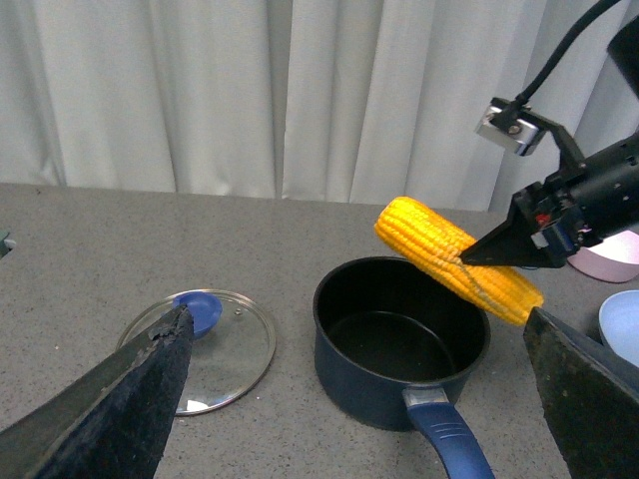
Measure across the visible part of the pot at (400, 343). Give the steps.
Actual size: about 14.7 cm
Edges: (317, 370), (476, 366)
Size in the image = sqrt((476 - 317)^2 + (370 - 366)^2) = 159 px
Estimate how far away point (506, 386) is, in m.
0.420
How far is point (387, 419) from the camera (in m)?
0.352
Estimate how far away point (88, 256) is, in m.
0.562
